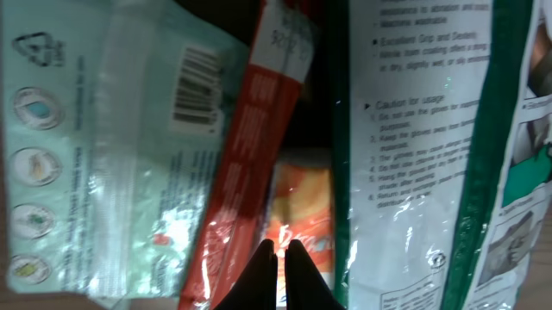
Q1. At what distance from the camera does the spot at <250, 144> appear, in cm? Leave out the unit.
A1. 9.6

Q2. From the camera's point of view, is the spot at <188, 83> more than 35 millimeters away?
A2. Yes

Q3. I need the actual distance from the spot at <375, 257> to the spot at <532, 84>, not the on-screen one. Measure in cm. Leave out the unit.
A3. 8.9

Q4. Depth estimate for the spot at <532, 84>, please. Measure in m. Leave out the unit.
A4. 0.106

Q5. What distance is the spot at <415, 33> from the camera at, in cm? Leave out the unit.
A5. 8.4

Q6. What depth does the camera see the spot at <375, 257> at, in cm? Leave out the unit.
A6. 10.4

